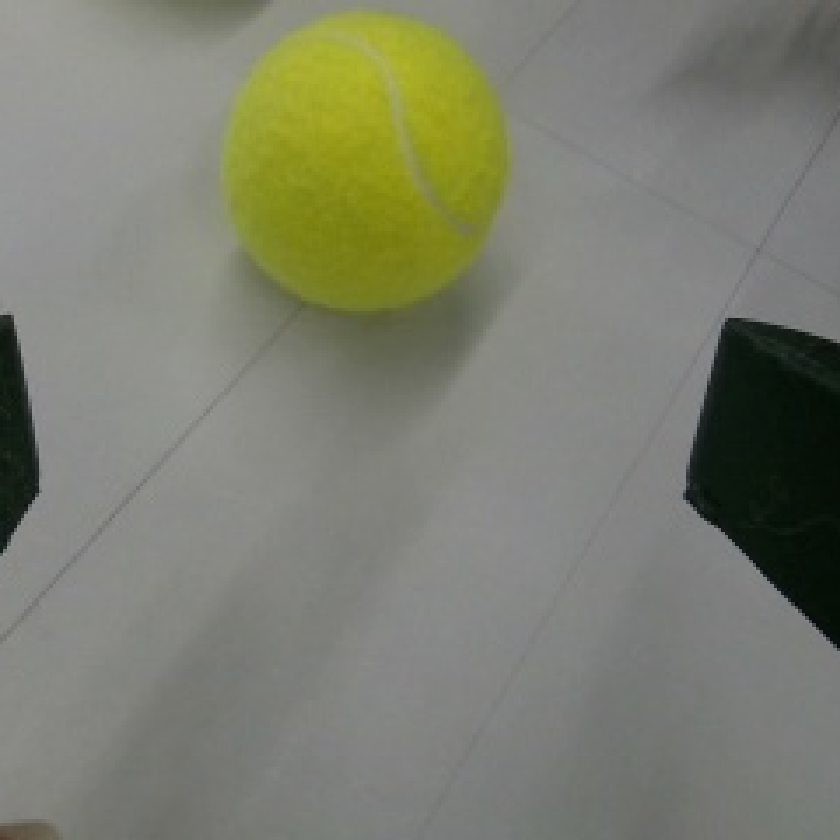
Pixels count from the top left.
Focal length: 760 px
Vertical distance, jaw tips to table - 72 mm
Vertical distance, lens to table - 166 mm
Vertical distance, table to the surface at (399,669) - 0 mm
